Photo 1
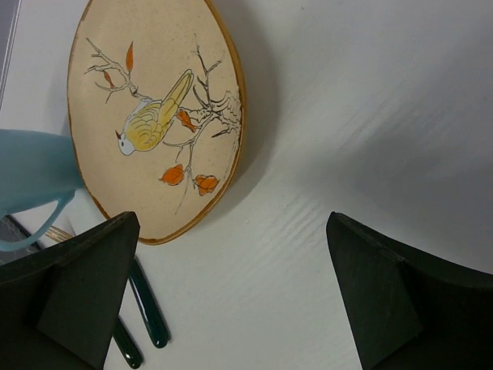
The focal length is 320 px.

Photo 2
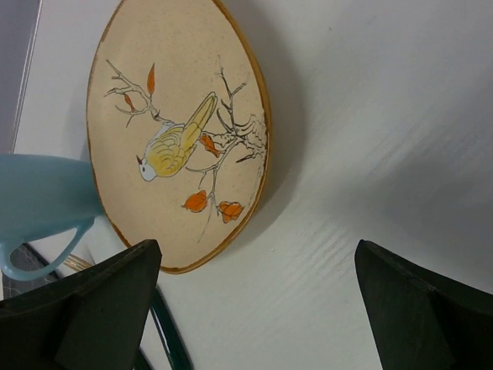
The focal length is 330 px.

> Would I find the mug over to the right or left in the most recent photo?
Left
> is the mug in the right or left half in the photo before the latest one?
Left
